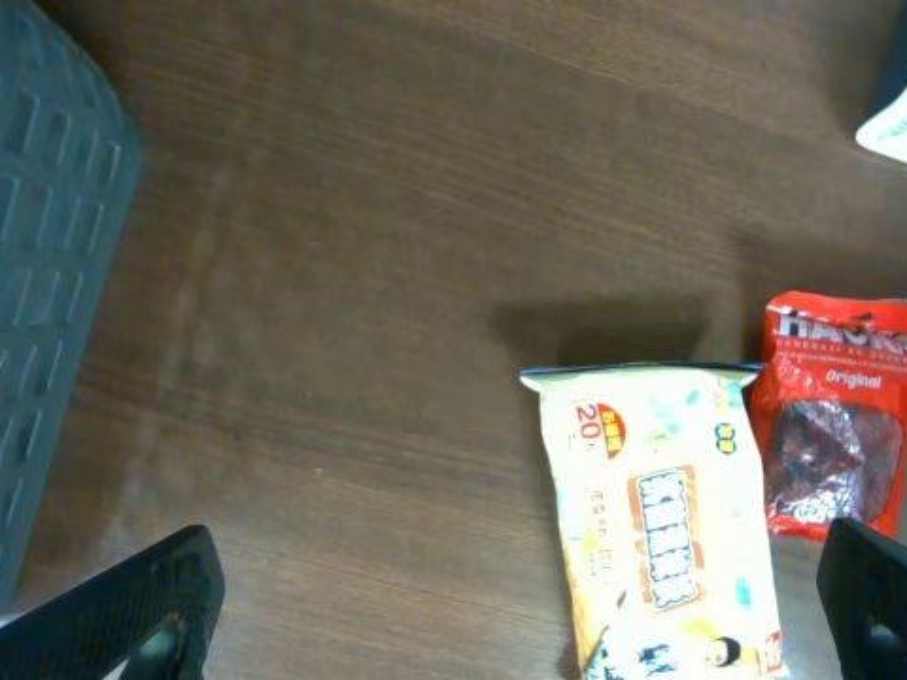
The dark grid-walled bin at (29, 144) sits 26.4 cm from the gripper's fingertips.
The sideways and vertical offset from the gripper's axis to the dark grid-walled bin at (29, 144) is 19.3 cm to the left and 3.7 cm up.
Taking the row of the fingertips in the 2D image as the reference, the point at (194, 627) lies below it.
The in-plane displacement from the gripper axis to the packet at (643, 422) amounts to 6.6 cm to the right and 11.8 cm down.
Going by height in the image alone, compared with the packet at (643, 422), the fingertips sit lower.
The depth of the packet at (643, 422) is 34.2 cm.
